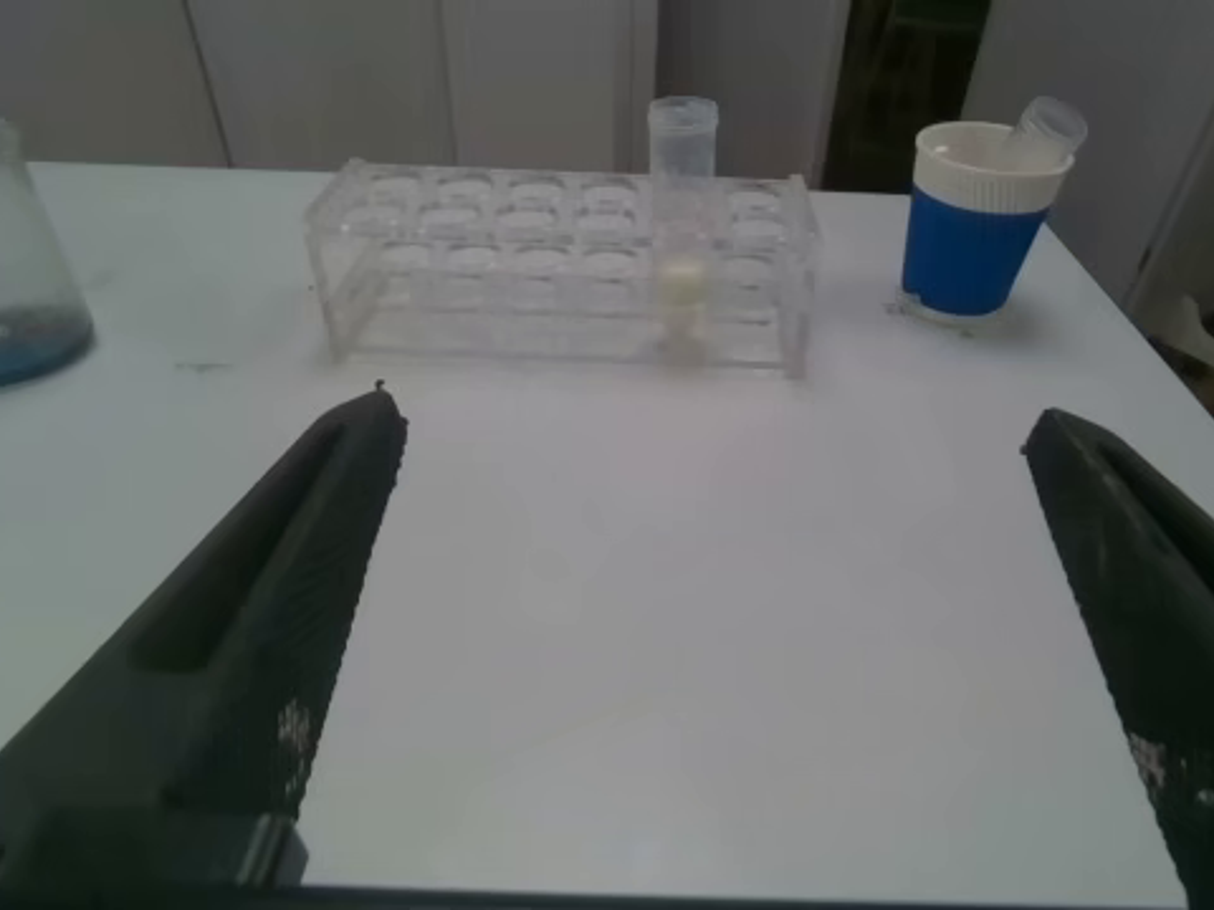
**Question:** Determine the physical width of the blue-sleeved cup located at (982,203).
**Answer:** 0.065 metres

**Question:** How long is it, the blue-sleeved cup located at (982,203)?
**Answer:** 0.106 metres

